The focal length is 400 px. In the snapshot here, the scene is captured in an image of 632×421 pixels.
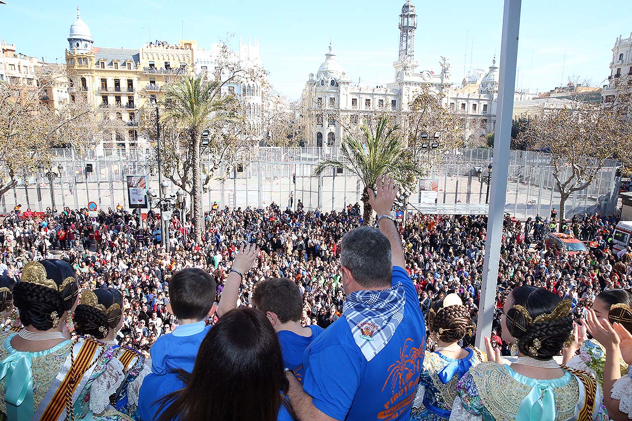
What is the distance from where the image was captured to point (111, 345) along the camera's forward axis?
258 cm

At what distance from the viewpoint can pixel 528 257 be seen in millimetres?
13516

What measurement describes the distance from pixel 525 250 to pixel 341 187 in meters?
18.3

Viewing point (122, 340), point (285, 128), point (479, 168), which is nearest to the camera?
point (122, 340)

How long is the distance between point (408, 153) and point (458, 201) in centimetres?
618

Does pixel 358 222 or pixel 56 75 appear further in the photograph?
pixel 56 75

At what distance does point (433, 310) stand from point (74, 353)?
246 cm

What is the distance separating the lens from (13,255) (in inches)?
498

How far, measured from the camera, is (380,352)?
1905 millimetres

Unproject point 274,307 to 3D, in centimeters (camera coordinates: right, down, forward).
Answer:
(-28, 65, 274)

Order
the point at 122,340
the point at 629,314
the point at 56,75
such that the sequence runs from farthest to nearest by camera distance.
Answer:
the point at 56,75
the point at 122,340
the point at 629,314

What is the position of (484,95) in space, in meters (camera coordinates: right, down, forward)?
(30.57, -20.83, 73.56)

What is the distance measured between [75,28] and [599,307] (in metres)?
70.9

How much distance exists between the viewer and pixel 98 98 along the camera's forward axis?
181ft

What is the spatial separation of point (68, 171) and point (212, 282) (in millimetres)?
26593

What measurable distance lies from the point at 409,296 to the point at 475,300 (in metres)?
8.81

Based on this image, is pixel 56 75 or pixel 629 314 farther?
pixel 56 75

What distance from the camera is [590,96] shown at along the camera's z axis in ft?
180

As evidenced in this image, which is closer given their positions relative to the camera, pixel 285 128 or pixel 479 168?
pixel 479 168

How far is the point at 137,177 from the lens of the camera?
54.6 feet

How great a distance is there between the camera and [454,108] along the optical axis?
67.8 metres

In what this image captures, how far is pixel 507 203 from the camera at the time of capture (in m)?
24.2

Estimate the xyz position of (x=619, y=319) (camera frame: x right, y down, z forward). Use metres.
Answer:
(2.09, 0.75, 2.79)
